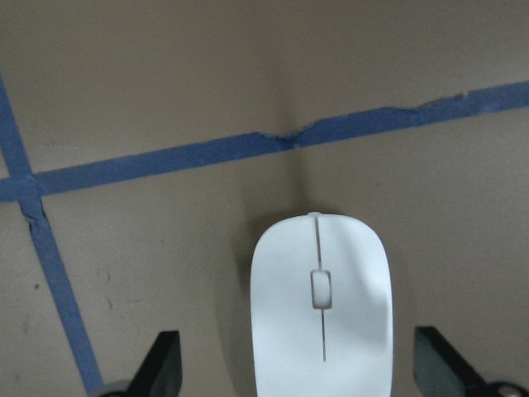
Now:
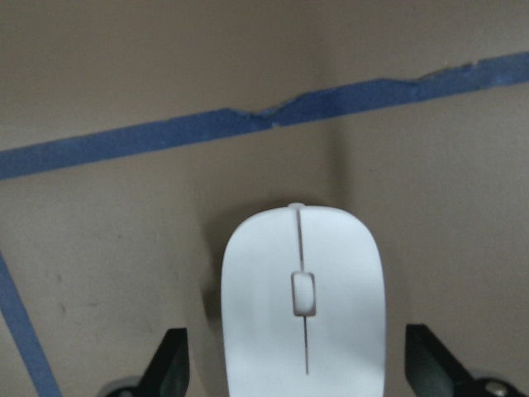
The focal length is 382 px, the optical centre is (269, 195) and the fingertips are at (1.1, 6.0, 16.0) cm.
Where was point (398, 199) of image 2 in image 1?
[403, 209]
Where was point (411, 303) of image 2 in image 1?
[415, 301]
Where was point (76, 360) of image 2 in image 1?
[118, 351]
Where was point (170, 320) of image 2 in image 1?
[203, 315]
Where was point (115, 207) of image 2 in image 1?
[159, 215]
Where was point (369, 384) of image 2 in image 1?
[379, 372]
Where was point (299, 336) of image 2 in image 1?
[318, 326]
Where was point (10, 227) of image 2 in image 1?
[69, 233]
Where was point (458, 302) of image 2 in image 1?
[457, 301]
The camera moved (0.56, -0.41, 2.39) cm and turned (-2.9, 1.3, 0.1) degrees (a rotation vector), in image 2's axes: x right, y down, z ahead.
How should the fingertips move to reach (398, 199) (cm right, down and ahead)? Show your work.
In image 1: (403, 209)
Lens distortion: small
Without the rotation = (403, 209) rotated by (2.9, -1.3, -0.1) degrees = (393, 189)
Parallax in y = 189 - 199 = -10 px
Pixels from centre = 189 - 195 = -6 px
Depth = (focal length * move down - pixels from centre * move ahead) / parallax = (382 * (-0.41) - (-6) * 2.39) / (-10) = (-156.62 - (-14.34)) / (-10) = -142.28 / (-10) = 14.2 cm
Right of the camera = (x - centre x) * depth / focal length = (398 - 269) * 14.2 / 382 = 4.8 cm
Down from the camera = (y - centre y) * depth / focal length = (199 - 195) * 14.2 / 382 = 0.1 cm
Offset = (right, down, depth) - fingertips = (4.8, 0.1, 14.2) - (1.1, 6.0, 16.0) = (3.7, -5.9, -1.8) cm
Between the fingers? no
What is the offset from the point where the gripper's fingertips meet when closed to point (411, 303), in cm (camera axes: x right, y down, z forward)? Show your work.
In image 1: (415, 301)
Lens distortion: small
Without the rotation = (415, 301) rotated by (2.9, -1.3, -0.1) degrees = (404, 279)
Parallax in y = 279 - 303 = -24 px
Pixels from centre = 279 - 195 = 84 px
Depth = (focal length * move down - pixels from centre * move ahead) / parallax = (382 * (-0.41) - 84 * 2.39) / (-24) = (-156.62 - 200.76) / (-24) = -357.38 / (-24) = 14.9 cm
Right of the camera = (x - centre x) * depth / focal length = (411 - 269) * 14.9 / 382 = 5.5 cm
Down from the camera = (y - centre y) * depth / focal length = (303 - 195) * 14.9 / 382 = 4.2 cm
Offset = (right, down, depth) - fingertips = (5.5, 4.2, 14.9) - (1.1, 6.0, 16.0) = (4.4, -1.8, -1.1) cm
Between the fingers? no
